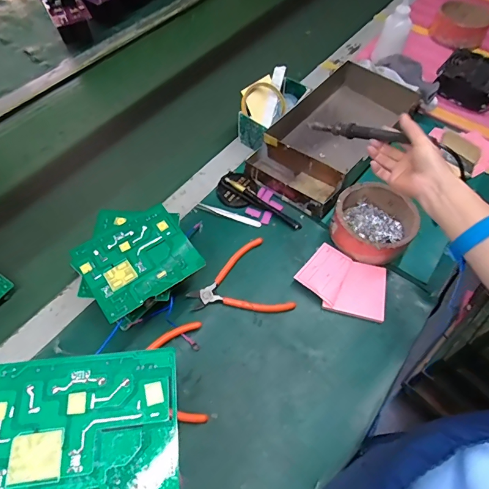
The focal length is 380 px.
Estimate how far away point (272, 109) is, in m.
0.66
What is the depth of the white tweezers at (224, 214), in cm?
62.4
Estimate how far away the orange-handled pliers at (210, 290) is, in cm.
55.2
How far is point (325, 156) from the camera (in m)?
0.65
